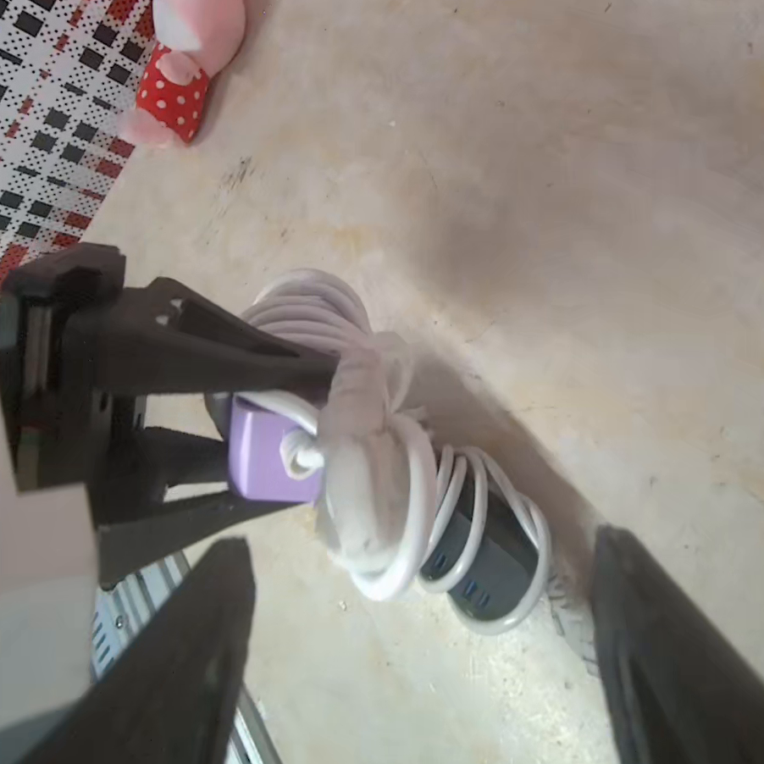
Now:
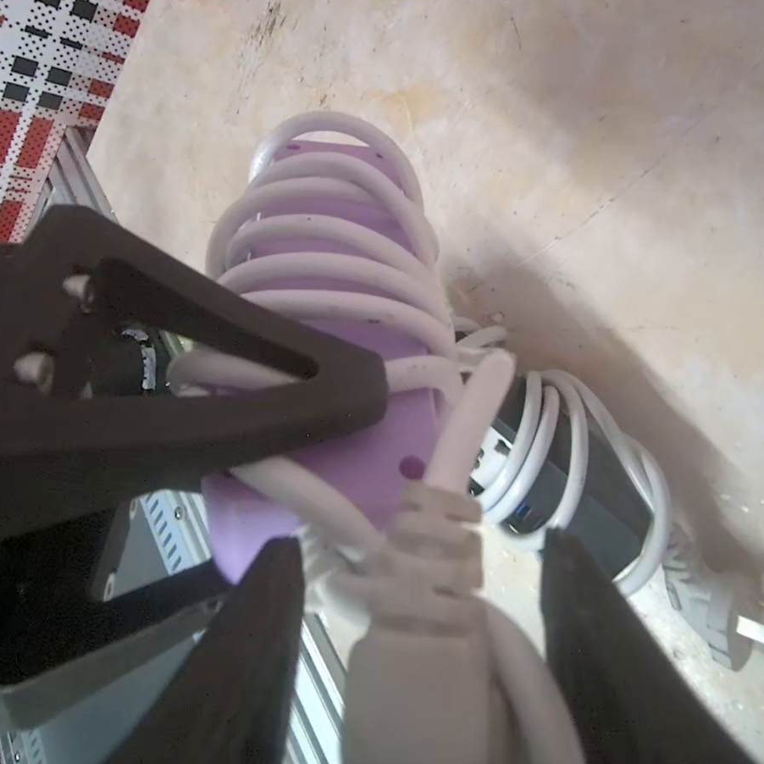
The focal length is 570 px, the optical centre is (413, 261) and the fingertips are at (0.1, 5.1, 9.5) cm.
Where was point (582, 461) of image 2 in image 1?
[482, 509]
